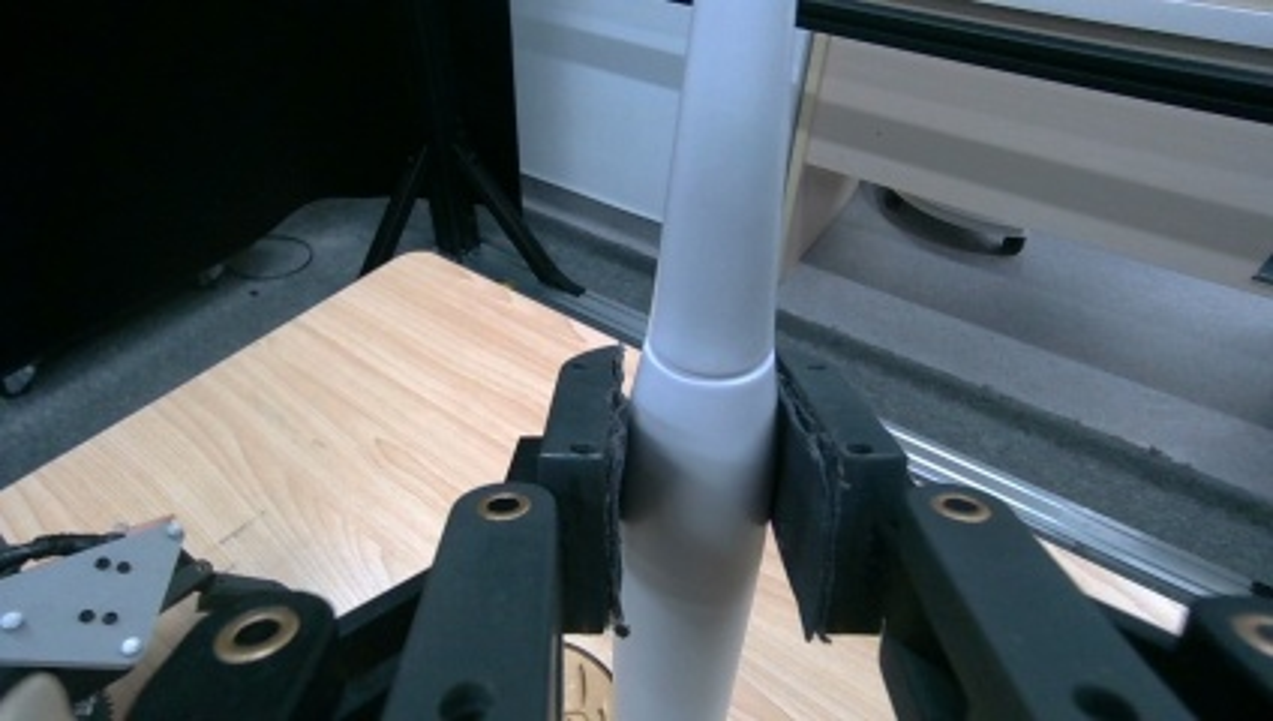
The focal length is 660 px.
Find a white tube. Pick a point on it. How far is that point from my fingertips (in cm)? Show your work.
Where the fingertips would meet: pixel (687, 398), depth ≈ 11.2 cm
White tube: pixel (704, 395), depth ≈ 8.3 cm
Forward = object depth − fingertip depth = 8.3 − 11.2 = -2.9 cm
Right of the fingertips ≈ 0.0 cm
Down from the fingertips ≈ -0.2 cm
Distance = √(forward² + right² + down²) = √((-2.9)² + 0.0² + (-0.2)²) = 2.9 cm
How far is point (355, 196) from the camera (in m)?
1.65
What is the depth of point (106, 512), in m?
0.40
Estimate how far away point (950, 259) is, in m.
1.64
